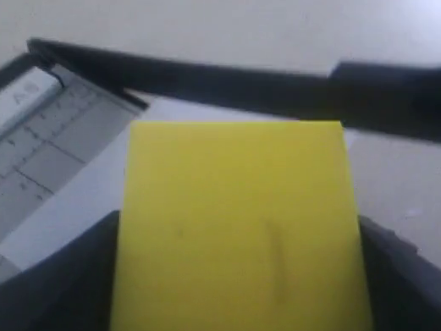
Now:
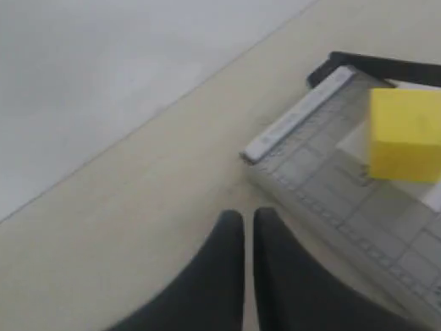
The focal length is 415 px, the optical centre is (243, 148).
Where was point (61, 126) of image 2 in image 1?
out of view
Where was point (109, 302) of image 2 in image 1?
out of view
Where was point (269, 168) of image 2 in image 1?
out of view
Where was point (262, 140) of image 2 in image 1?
out of view
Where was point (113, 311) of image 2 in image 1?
out of view
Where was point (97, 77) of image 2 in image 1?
out of view
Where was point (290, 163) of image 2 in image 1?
out of view
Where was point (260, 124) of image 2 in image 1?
out of view
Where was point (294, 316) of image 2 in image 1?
on the gripper
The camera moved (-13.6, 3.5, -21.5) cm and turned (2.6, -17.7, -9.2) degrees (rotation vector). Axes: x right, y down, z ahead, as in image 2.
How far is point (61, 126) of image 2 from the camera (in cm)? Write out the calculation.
Same point in image 1: out of view, so can't triangulate
Depth by eye ≈ 42.7 cm
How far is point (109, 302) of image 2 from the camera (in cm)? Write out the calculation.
Same point in image 1: out of view, so can't triangulate
Depth by eye ≈ 38.5 cm
